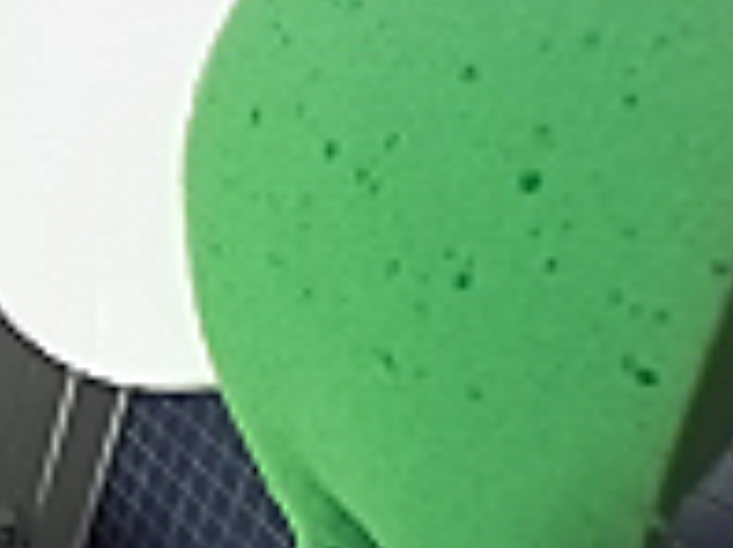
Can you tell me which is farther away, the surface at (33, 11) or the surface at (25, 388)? The surface at (25, 388) is the farther one.
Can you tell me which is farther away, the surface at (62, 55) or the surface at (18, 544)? The surface at (18, 544) is the farther one.
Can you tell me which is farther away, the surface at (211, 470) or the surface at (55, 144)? The surface at (211, 470) is the farther one.
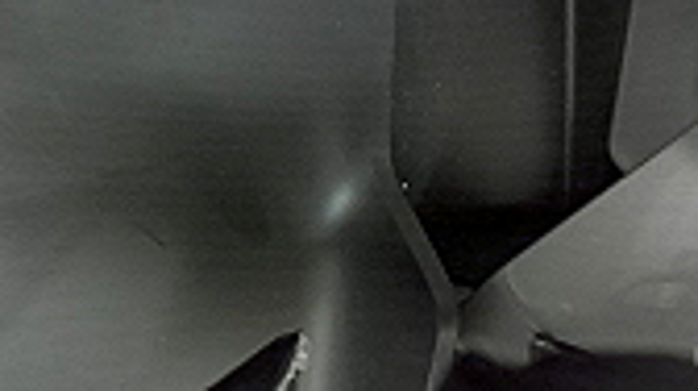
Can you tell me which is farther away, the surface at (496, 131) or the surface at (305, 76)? The surface at (496, 131) is the farther one.
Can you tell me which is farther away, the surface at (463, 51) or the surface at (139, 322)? The surface at (463, 51) is the farther one.
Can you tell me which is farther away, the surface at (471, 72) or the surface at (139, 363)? The surface at (471, 72) is the farther one.
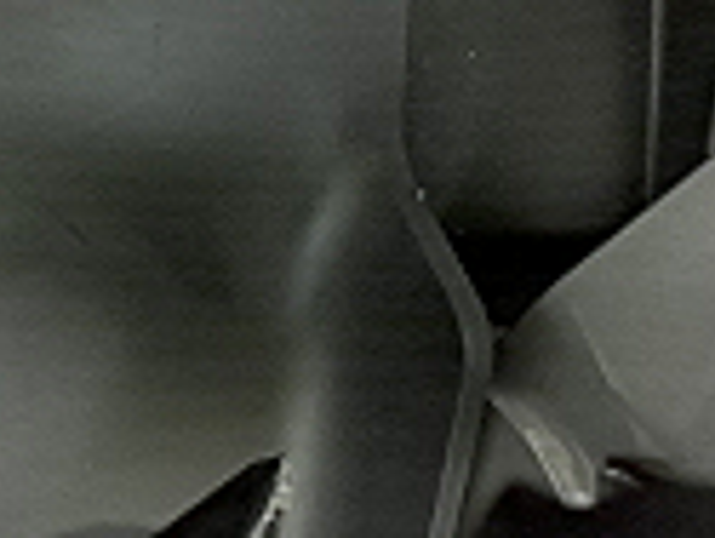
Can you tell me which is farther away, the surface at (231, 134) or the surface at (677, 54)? The surface at (677, 54) is the farther one.
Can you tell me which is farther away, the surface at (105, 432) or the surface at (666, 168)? The surface at (666, 168) is the farther one.
